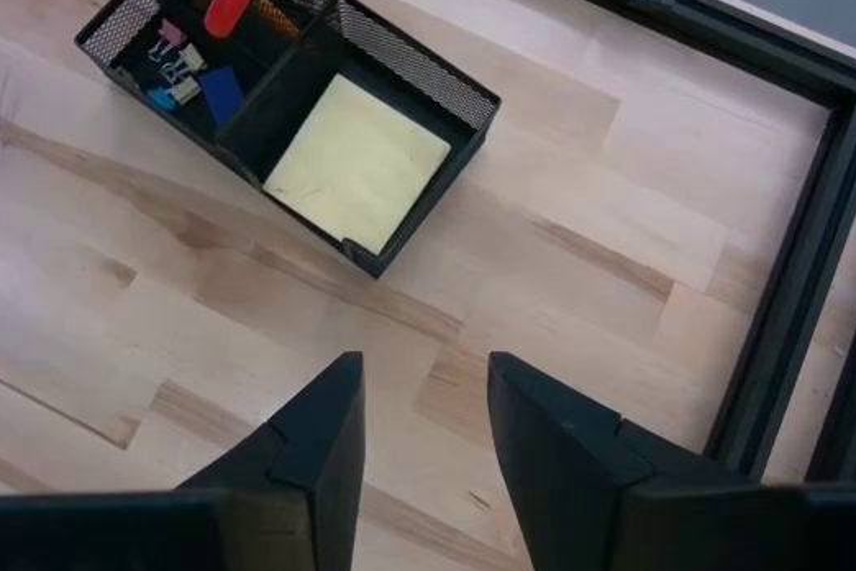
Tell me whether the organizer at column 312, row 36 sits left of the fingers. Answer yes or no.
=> yes
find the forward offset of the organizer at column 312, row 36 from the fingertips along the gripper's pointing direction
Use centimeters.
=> 21.0cm
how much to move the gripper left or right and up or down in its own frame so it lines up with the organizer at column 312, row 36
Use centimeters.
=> left 5.1cm, up 7.8cm
